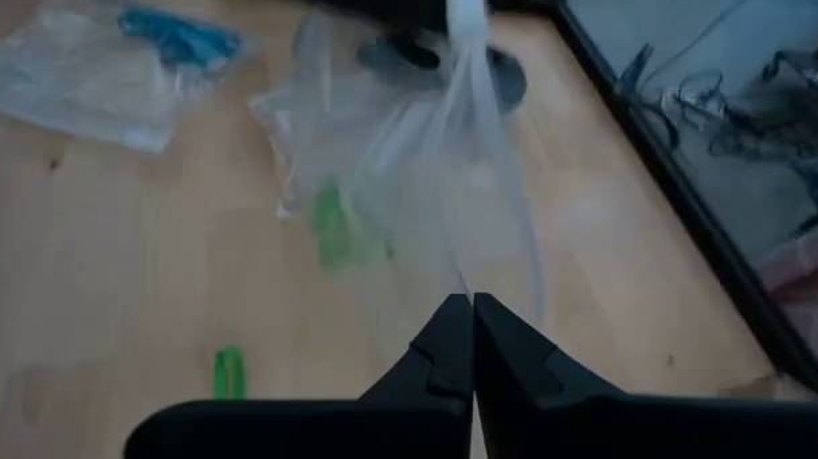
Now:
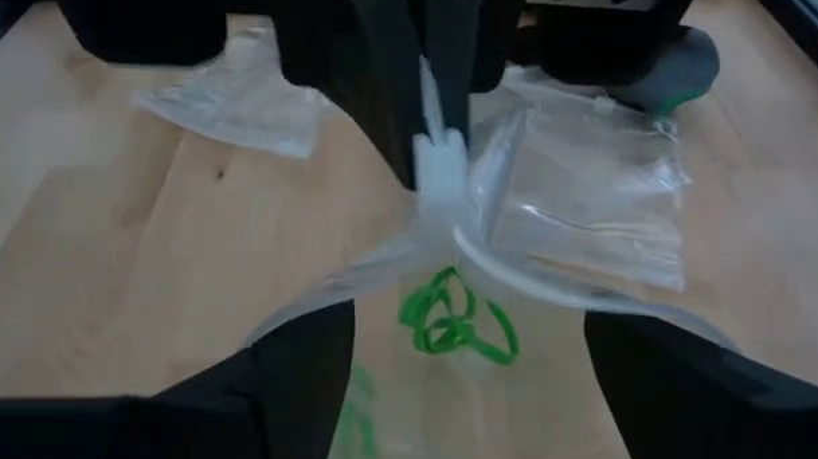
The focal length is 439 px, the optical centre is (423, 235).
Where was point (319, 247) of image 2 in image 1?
[181, 240]
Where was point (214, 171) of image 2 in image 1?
[45, 159]
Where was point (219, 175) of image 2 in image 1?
[52, 164]
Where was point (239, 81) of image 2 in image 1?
[69, 61]
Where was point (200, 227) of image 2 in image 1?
[34, 223]
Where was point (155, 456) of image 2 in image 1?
on the gripper
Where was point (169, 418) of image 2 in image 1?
on the gripper
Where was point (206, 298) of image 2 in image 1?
[50, 299]
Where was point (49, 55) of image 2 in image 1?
out of view
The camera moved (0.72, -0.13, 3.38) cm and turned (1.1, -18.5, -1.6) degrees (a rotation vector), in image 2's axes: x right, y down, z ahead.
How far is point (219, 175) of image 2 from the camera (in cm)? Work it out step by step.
Same point in image 1: (52, 164)
Lens distortion: small
With the camera's turn undone = (52, 164) rotated by (-1.1, 18.5, 1.6) degrees = (250, 178)
Parallax in x = 250 - 219 = 31 px
Pixels from centre = 250 - 423 = -173 px
Depth = (focal length · move right - pixels from centre · move ahead) / parallax = (439 · 0.72 - (-173) · 3.38) / 31 = (316.08 - (-584.74)) / 31 = 900.82 / 31 = 29.1 cm
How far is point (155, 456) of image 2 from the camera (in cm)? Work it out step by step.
Same point in image 1: it moves with the camera, so can't triangulate
Depth ≈ 4.1 cm
